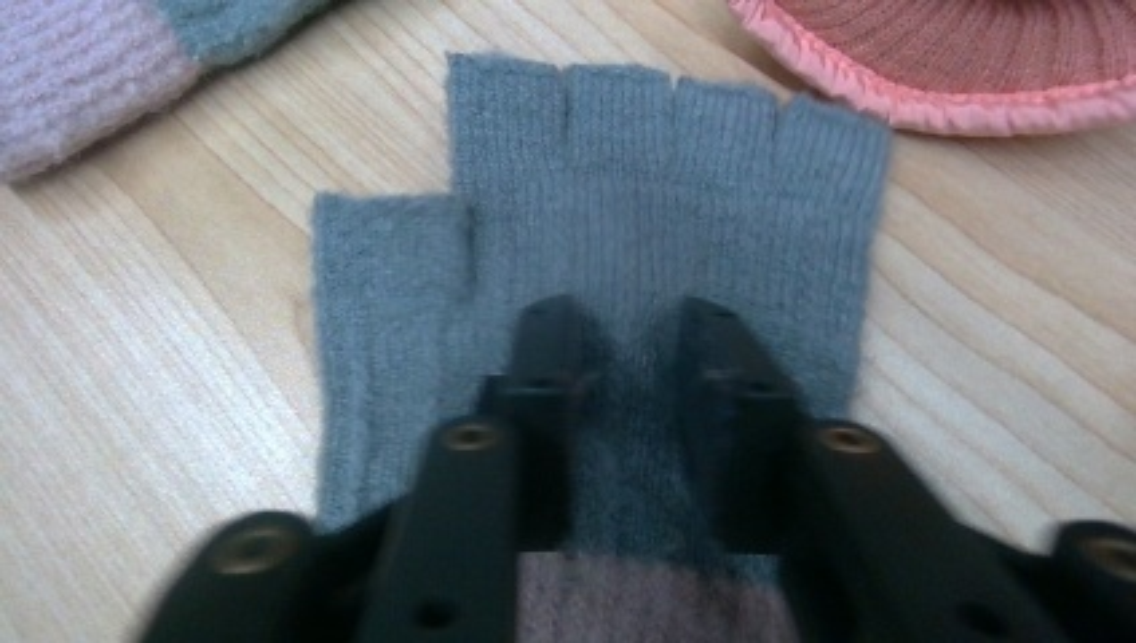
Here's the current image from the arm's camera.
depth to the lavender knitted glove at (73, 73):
12 centimeters.
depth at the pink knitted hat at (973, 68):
12 centimeters.
